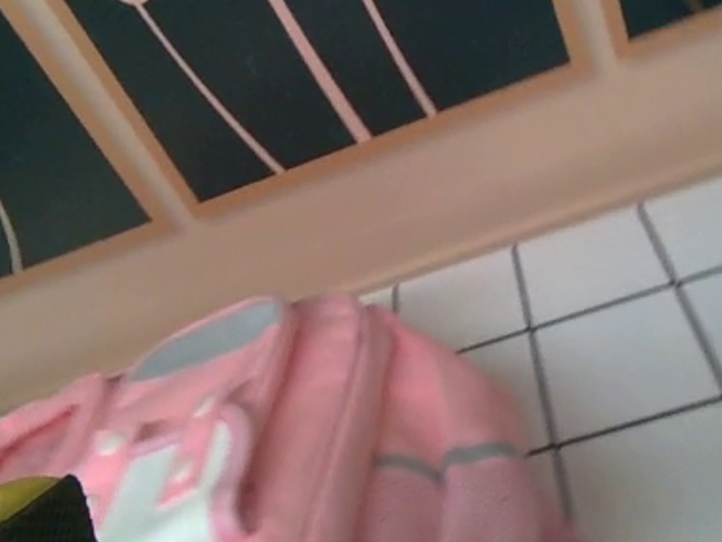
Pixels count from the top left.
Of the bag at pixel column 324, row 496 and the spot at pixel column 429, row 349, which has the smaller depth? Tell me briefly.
The bag at pixel column 324, row 496, I think.

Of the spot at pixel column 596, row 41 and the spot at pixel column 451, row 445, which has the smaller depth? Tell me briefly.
The spot at pixel column 451, row 445, I think.

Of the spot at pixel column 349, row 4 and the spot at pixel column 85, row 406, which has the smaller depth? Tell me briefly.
The spot at pixel column 85, row 406, I think.

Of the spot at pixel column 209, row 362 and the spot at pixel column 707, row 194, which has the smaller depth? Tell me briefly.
The spot at pixel column 209, row 362, I think.

